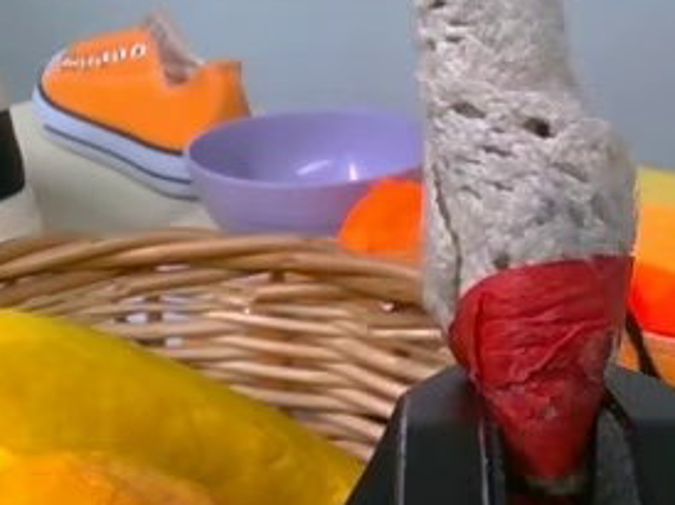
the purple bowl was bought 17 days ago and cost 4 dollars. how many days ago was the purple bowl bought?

17 days ago

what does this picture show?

a gripper holding up a rough greyish object partly wrapped in red, with a wicker basket, a purple bowl and an orange shoe behind it.

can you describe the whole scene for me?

a dark gripper is holding a rough, pitted grey-white object with red wrapping around its lower part, in front of a woven wicker basket. something yellow sits in the near left corner, and behind the basket there's an orange shoe with a white sole and a purple bowl. the wall at the back is a plain pale blue-grey.

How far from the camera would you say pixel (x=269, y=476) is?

The distance between the lens and pixel (x=269, y=476) is 20.2 centimetres.

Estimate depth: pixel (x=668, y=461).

The estimated depth of pixel (x=668, y=461) from the camera is 7.1 centimetres.

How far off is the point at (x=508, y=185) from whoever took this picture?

The photo places the point at (x=508, y=185) at a depth of 8.2 centimetres.

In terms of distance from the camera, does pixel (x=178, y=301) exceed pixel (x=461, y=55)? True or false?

True.

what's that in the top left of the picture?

it's an orange shoe with a pale sole.

